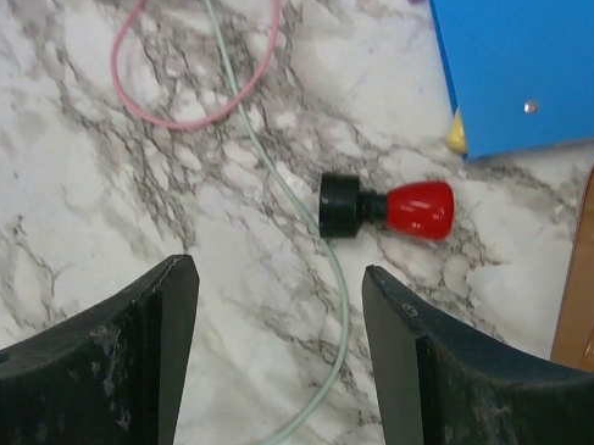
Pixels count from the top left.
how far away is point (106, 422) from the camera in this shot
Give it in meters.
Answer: That's 0.082 m.
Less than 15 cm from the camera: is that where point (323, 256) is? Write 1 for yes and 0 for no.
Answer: 0
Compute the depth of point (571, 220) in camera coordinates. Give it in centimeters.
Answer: Estimated at 28.6 cm.
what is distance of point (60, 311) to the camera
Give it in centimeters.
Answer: Depth: 32.9 cm.
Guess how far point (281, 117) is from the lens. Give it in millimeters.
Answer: The depth is 324 mm.
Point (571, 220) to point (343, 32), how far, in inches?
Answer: It's about 7.5 in.
